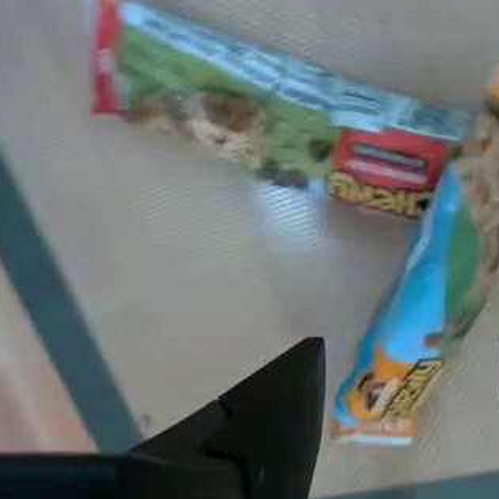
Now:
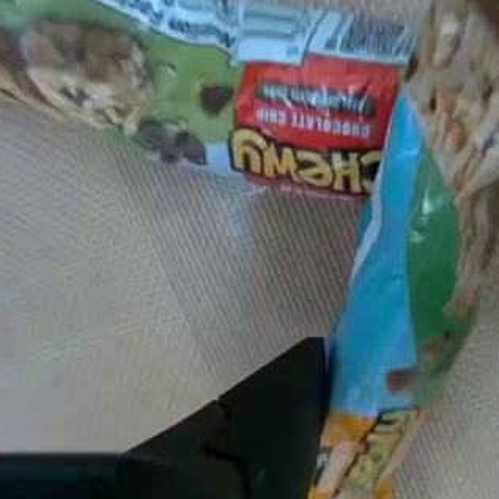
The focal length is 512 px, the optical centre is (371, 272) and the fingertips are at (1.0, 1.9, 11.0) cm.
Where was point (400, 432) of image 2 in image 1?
[429, 375]
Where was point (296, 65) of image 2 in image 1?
[378, 133]
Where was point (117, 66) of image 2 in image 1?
[249, 121]
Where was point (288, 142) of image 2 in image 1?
[368, 182]
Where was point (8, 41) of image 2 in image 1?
[176, 101]
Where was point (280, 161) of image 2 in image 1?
[361, 192]
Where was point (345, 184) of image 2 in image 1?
[404, 210]
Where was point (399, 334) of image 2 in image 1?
[434, 309]
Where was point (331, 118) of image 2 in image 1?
[399, 170]
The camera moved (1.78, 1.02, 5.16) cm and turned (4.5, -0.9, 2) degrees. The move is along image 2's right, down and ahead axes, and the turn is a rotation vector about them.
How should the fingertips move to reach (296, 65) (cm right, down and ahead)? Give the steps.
Same point in image 1: (378, 133)
Lens distortion: small
With the camera's turn undone = (378, 133) rotated by (-4.5, 0.9, -2) degrees = (382, 175)
Disparity in y = 175 − 65 = 110 px
Pixels from centre = 175 − 272 = -97 px
Depth = (focal length × move down − pixels from centre × move ahead) / disparity = (512 × 1.02 − (-97) × 5.16) / 110 = (522.24 − (-500.52)) / 110 = 1022.76 / 110 = 9.3 cm
Right of the camera = (x − centre x) × depth / focal length = (296 − 371) × 9.3 / 512 = -1.4 cm
Down from the camera = (y − centre y) × depth / focal length = (65 − 272) × 9.3 / 512 = -3.8 cm
Offset = (right, down, depth) − fingertips = (-1.4, -3.8, 9.3) − (1.0, 1.9, 11.0) = (-2.4, -5.7, -1.7) cm
Would closing now pinch that exact spot? no
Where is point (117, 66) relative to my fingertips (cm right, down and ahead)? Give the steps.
Same point in image 1: (249, 121)
Lens distortion: small
With the camera's turn undone = (249, 121) rotated by (-4.5, 0.9, -2) degrees = (255, 168)
Disparity in x = 255 − 117 = 138 px
Pixels from centre = 255 − 371 = -116 px
Depth = (focal length × move right − pixels from centre × move ahead) / disparity = (512 × 1.78 − (-116) × 5.16) / 138 = (911.36 − (-598.56)) / 138 = 1509.92 / 138 = 10.9 cm
Right of the camera = (x − centre x) × depth / focal length = (117 − 371) × 10.9 / 512 = -5.4 cm
Down from the camera = (y − centre y) × depth / focal length = (66 − 272) × 10.9 / 512 = -4.4 cm
Offset = (right, down, depth) − fingertips = (-5.4, -4.4, 10.9) − (1.0, 1.9, 11.0) = (-6.4, -6.3, -0.1) cm
Would closing now pinch that exact spot? no
